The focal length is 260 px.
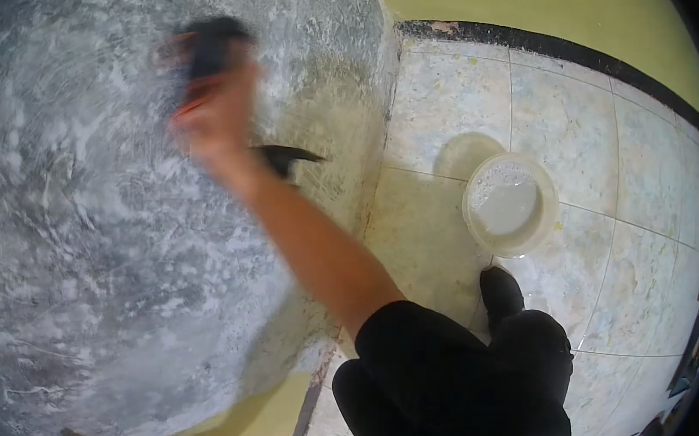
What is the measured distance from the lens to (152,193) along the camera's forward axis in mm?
218

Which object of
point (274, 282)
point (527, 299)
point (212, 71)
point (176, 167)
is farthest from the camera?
point (527, 299)

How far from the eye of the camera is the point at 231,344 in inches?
14.88

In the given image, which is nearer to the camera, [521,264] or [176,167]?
[176,167]

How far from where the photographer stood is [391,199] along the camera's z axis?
75.0cm

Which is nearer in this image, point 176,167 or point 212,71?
point 212,71

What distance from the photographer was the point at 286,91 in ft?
1.179

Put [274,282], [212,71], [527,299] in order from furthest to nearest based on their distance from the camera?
[527,299], [274,282], [212,71]

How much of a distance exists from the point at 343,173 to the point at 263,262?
27.4cm

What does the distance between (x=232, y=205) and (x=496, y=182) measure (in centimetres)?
52.7

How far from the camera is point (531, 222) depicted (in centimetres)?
49.5

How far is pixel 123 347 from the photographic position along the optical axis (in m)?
0.200

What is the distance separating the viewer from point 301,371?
2.144ft

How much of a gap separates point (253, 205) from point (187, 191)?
0.081 metres

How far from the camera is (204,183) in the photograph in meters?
0.281

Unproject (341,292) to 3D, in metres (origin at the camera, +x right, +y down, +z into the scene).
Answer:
(-0.008, 0.086, 0.296)

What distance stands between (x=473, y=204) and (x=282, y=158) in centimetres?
43.4

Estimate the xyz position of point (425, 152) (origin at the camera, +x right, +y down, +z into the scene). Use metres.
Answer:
(0.215, -0.180, 0.702)

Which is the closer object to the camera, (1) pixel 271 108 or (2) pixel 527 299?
(1) pixel 271 108

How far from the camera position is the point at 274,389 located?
55.0 centimetres

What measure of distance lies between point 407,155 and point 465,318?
485 mm

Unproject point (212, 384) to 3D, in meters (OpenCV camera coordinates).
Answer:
(-0.231, 0.298, 0.347)

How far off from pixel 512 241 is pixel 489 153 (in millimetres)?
262
